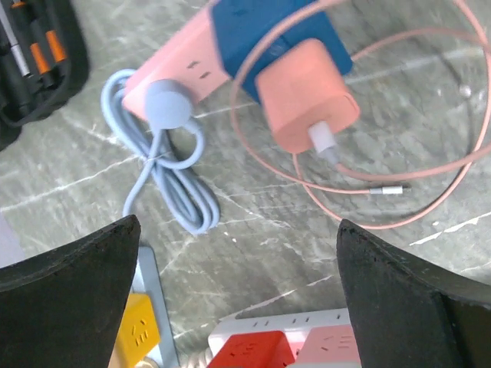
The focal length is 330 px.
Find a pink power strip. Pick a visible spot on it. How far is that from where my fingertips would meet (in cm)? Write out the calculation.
Where the fingertips would meet: at (237, 225), depth ≈ 14.9 cm
Pink power strip: at (186, 61), depth ≈ 23.2 cm
Ahead = object depth - fingertip depth = 23.2 - 14.9 = 8.3 cm
Right of the fingertips ≈ -4.0 cm
Down from the fingertips ≈ -10.5 cm
Distance = √(ahead² + right² + down²) = √(8.3² + (-4.0)² + (-10.5)²) = 14.0 cm
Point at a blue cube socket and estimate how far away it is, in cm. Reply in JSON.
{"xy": [244, 18], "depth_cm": 18.3}
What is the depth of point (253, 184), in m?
0.307
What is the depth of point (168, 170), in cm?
33.0
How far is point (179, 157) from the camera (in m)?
0.335
